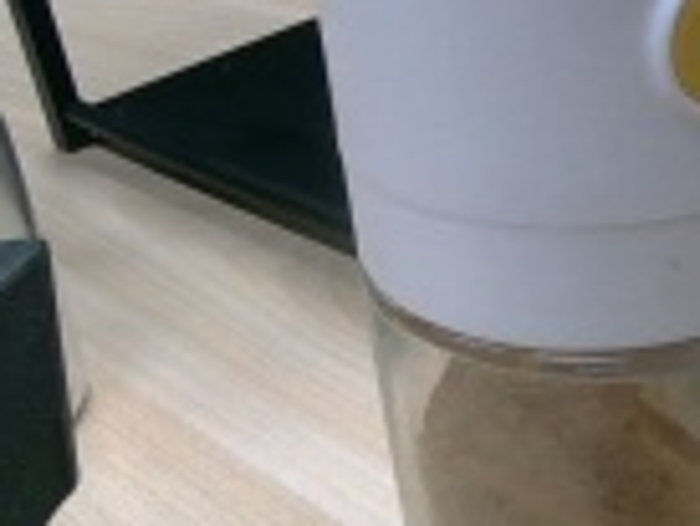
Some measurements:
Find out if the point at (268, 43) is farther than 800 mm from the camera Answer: no
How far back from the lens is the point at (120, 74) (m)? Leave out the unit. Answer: 0.484
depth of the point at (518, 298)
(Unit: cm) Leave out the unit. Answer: 11.8
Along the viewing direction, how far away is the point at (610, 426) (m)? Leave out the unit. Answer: 0.125
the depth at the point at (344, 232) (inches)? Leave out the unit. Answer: 12.5
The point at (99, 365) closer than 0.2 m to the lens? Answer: no
